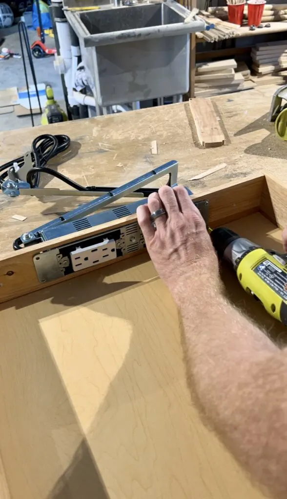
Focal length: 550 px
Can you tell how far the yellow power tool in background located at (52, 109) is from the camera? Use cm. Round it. 277 cm from the camera.
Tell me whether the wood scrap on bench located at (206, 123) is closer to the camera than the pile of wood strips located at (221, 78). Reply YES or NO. YES
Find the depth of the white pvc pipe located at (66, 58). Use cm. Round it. 261 cm or so.
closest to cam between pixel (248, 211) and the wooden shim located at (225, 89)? Pixel (248, 211) is the nearer one.
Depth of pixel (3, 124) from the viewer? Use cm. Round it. It's 366 cm away.
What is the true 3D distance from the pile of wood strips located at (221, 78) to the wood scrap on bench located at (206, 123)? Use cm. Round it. They're about 88 cm apart.
